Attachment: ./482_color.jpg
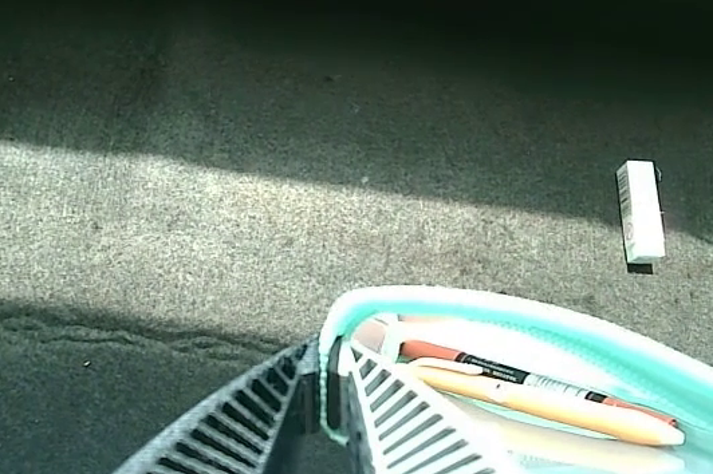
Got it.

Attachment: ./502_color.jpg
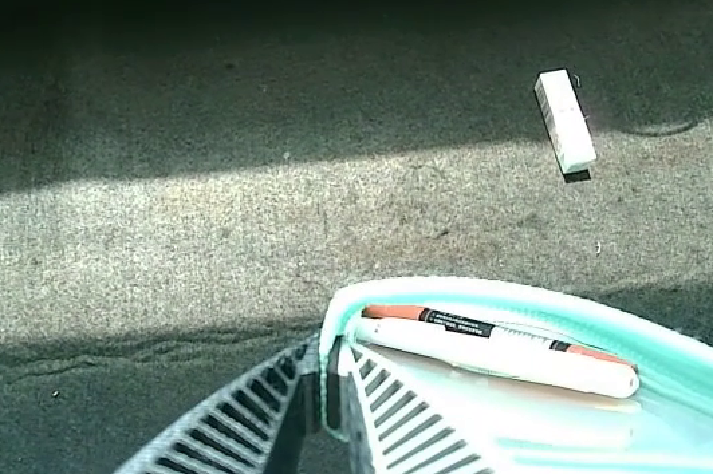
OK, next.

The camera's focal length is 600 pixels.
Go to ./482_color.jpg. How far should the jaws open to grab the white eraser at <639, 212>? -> Around 22 millimetres across.
